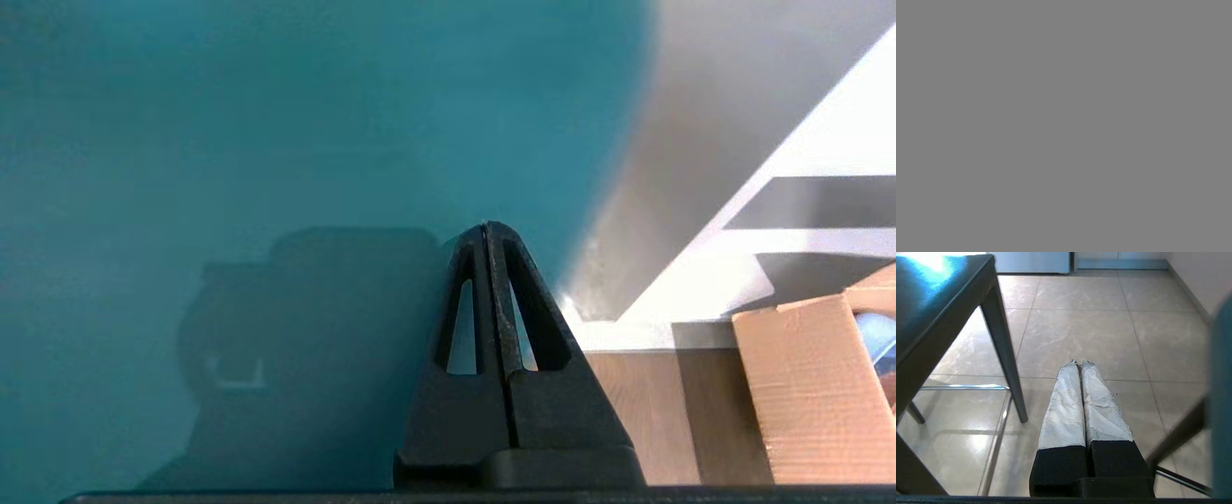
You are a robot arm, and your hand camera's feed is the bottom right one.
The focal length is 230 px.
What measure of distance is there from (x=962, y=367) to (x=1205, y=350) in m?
1.212

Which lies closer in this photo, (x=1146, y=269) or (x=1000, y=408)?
(x=1000, y=408)

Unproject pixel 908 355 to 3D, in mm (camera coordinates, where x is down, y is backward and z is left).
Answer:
(-24, -236, 166)

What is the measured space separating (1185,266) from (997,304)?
137.3 centimetres

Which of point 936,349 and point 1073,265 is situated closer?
point 936,349

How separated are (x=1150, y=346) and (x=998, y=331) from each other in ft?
2.905

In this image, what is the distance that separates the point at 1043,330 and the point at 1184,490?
98.9 centimetres

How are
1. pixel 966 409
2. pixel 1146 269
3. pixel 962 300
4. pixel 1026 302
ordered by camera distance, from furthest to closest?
1. pixel 1146 269
2. pixel 1026 302
3. pixel 966 409
4. pixel 962 300

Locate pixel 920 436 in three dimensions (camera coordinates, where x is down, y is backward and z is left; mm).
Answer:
(213, -803, 523)

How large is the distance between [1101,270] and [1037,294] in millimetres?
646

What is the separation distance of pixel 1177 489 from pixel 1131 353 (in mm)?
650

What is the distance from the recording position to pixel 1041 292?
1610mm

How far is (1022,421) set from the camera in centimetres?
84.5

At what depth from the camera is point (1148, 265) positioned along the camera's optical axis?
1841 millimetres

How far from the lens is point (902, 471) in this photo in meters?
0.225

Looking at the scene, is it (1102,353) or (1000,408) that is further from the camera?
(1102,353)

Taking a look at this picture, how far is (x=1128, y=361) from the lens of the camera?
1110mm

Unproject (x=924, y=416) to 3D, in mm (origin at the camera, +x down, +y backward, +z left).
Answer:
(152, -865, 545)

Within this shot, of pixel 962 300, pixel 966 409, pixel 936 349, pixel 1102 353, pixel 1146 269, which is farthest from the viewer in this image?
pixel 1146 269

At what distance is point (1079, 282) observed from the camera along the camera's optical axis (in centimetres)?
172.6

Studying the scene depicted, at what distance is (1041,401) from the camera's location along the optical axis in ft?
3.063

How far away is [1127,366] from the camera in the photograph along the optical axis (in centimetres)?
108.6

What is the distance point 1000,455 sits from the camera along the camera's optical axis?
768 millimetres
